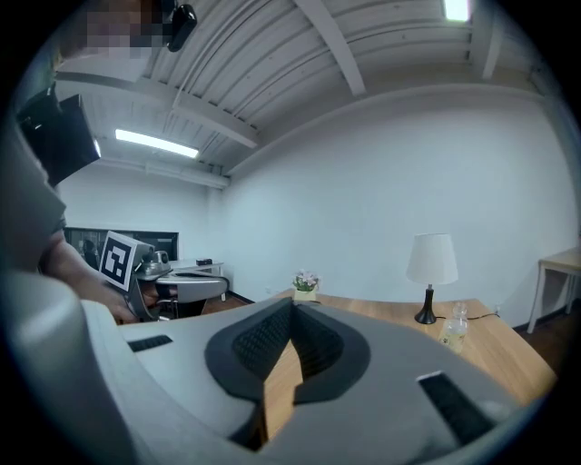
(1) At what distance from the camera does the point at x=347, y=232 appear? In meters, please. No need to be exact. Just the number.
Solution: 1.30
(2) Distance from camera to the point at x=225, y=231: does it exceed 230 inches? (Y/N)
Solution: N
